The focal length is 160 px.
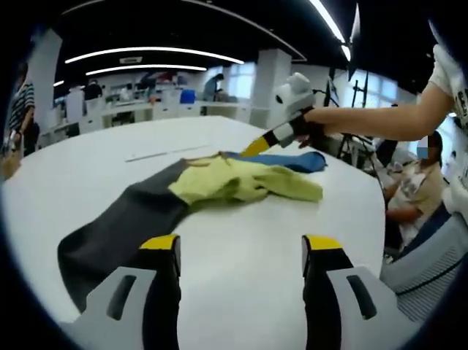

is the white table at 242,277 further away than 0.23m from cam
No.
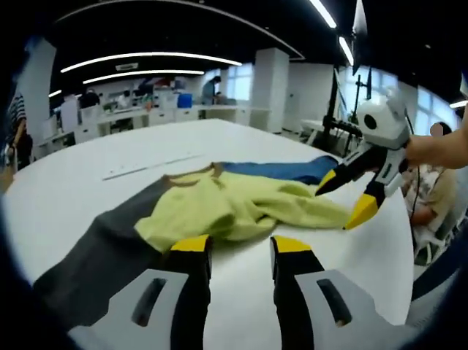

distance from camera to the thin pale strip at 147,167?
0.338m.
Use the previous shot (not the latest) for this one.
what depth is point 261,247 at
Somewhere near 0.188m.
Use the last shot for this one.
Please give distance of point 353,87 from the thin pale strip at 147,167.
~4.634m
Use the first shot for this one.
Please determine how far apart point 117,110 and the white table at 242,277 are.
I get 2.562m.
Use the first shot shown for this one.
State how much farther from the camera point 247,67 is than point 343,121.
Depth difference is 4.019m.
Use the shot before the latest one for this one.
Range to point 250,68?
About 4.169m from the camera.
